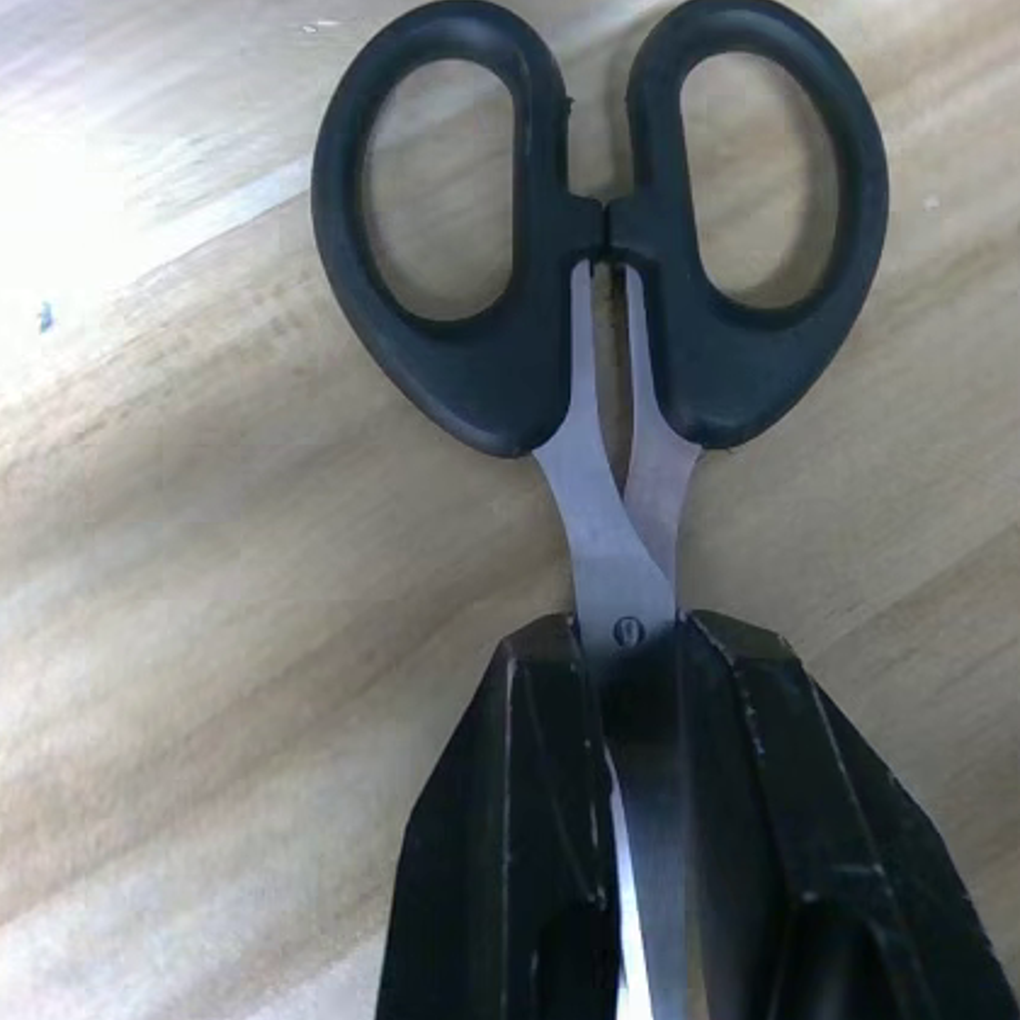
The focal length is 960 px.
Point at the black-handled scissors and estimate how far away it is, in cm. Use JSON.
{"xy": [499, 377], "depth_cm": 10.7}
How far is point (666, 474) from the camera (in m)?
0.109
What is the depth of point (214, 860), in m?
0.105
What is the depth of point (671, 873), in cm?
10.0
